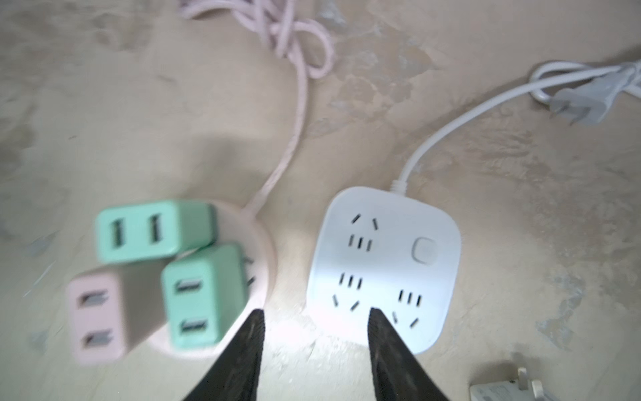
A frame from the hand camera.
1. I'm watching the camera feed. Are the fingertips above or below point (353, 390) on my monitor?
above
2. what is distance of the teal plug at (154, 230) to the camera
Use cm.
around 10.9 centimeters
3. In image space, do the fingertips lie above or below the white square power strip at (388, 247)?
below
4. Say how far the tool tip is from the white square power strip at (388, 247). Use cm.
around 7.9 centimeters
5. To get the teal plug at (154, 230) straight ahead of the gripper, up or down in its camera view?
up
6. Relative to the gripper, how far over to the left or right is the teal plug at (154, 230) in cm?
left: 7.7 centimeters
